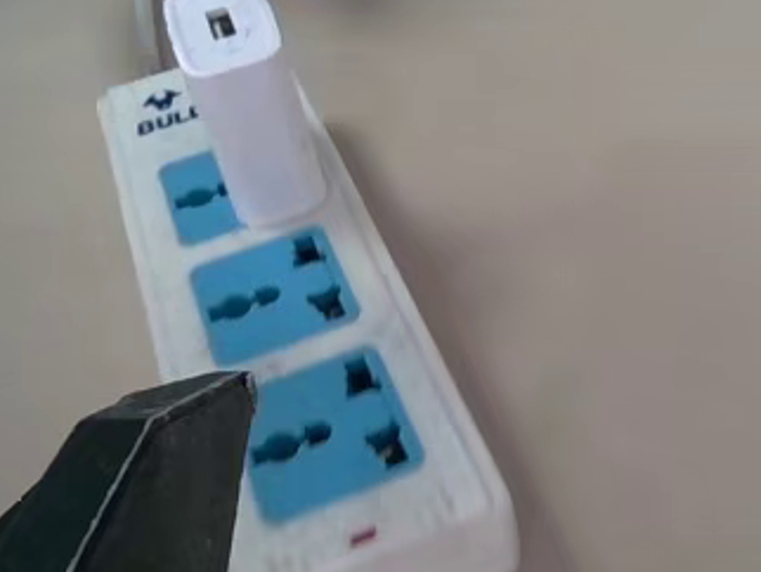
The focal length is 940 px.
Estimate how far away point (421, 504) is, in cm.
18.4
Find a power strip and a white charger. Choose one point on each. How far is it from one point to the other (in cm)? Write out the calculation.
Power strip: pixel (376, 523), depth ≈ 18.1 cm
White charger: pixel (220, 22), depth ≈ 21.2 cm
Offset in the image plane ≈ 11.4 cm
Depth offset = 21.2 - 18.1 = 3.1 cm
Straight-line distance = √(offset in the image plane² + depth offset²) = √(11.4² + 3.1²) = 11.8 cm
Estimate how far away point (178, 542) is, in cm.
7.8
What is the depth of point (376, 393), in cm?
20.1
